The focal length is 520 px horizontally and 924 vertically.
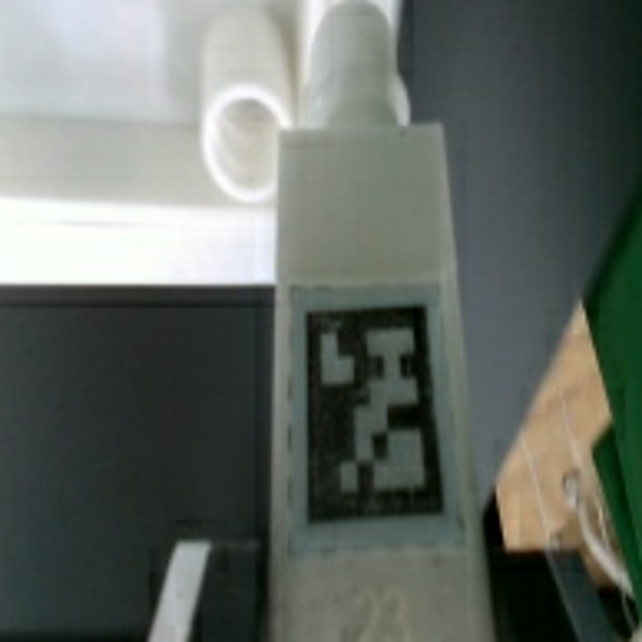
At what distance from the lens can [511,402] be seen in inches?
14.12

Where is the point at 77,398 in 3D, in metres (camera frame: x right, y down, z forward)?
(-0.138, 0.025, 0.305)

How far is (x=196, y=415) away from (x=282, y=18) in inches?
6.78

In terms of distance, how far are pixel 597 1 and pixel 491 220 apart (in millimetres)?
77

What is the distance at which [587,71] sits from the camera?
0.227 m

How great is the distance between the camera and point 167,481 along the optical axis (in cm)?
36.1

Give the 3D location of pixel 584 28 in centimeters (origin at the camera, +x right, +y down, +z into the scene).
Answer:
(11.1, -6.9, 21.6)

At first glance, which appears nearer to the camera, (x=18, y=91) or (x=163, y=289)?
(x=18, y=91)

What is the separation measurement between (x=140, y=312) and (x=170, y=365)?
30 mm

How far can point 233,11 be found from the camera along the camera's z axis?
0.624 ft

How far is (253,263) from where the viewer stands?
219mm

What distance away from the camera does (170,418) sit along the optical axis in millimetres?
325

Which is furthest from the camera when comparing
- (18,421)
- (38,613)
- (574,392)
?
(574,392)

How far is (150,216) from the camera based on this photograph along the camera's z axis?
0.202 metres

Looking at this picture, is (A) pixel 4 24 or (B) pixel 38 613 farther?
(B) pixel 38 613

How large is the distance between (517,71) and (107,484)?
289mm

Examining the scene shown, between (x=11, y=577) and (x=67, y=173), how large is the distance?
28.4 cm

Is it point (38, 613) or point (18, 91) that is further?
point (38, 613)

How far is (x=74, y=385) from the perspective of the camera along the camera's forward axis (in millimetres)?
299

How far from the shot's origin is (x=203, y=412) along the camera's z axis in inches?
12.79

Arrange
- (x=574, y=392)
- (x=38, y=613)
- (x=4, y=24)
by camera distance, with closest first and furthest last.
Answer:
(x=4, y=24) < (x=38, y=613) < (x=574, y=392)

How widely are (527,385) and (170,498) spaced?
0.821 ft

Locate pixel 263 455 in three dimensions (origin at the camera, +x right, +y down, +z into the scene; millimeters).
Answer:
(-39, 51, 357)
